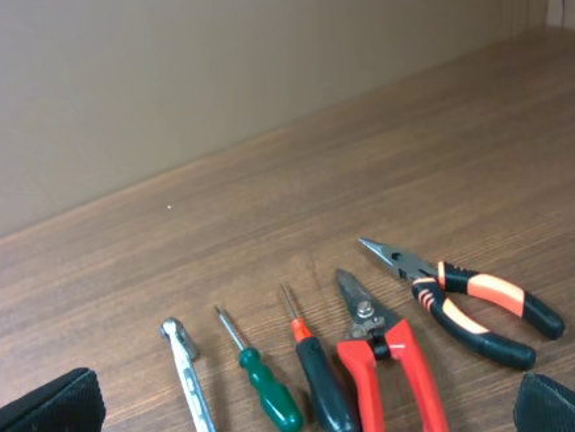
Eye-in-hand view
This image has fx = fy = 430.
[request] If you cut out the black-and-orange handle located at [457, 281] and the green-handled screwdriver located at [275, 397] and pasted them in a row reversing their left-to-right order, which would be leftmost, the black-and-orange handle located at [457, 281] or the green-handled screwdriver located at [275, 397]?
a: the black-and-orange handle
b: the green-handled screwdriver
[reply] a
[request] Which side edge, right or left, could the black-and-orange handle located at [457, 281] reach with the shorter sideways trip?
a: right
b: left
[reply] a
[request] Trimming the image upward from its lower edge, which of the green-handled screwdriver located at [275, 397] or the black-and-orange handle located at [457, 281] is the last to be trimmed off?
a: the green-handled screwdriver
b: the black-and-orange handle
[reply] b
